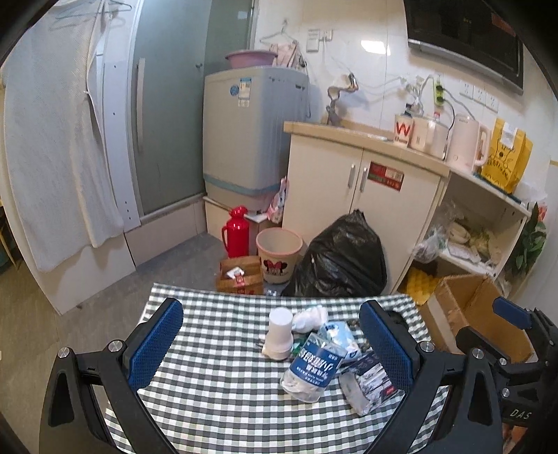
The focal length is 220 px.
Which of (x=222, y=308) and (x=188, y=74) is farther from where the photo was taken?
(x=188, y=74)

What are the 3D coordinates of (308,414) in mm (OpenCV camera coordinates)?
(53, 246, 227)

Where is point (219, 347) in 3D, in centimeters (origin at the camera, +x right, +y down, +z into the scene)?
(-8.4, 17.6, 31.5)

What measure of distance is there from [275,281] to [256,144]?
689mm

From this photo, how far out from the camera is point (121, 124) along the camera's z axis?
0.74 metres

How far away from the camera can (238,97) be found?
854 millimetres

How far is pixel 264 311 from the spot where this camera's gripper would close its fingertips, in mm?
276

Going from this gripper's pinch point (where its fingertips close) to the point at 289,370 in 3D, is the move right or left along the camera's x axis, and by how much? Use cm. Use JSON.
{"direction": "right", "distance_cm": 2.5}

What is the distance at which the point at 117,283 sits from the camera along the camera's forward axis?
3.355ft

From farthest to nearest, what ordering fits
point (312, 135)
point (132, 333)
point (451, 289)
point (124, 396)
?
point (312, 135)
point (451, 289)
point (132, 333)
point (124, 396)

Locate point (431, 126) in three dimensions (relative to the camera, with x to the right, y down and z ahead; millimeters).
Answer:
(589, -413, 538)

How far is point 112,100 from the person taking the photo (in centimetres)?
63.8

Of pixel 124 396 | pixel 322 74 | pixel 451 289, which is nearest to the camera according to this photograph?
pixel 124 396

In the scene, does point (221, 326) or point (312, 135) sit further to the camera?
point (312, 135)

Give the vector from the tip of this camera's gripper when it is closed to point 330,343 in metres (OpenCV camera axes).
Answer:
(0.076, 0.097, 0.115)

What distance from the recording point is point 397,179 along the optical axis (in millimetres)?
714

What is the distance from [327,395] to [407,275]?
101.8 cm

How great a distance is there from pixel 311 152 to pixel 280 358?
2.780 ft

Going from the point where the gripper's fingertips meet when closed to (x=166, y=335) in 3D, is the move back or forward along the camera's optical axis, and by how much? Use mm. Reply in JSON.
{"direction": "back", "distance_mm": 44}

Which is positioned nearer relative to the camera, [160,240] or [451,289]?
[451,289]

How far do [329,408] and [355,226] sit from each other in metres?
0.71

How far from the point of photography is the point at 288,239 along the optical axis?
1.15m

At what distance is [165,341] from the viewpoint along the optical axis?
0.09m

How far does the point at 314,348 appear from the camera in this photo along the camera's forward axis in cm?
24.3

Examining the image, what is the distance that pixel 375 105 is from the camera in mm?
932

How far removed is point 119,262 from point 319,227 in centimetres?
112.7

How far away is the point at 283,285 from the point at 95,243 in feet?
3.29
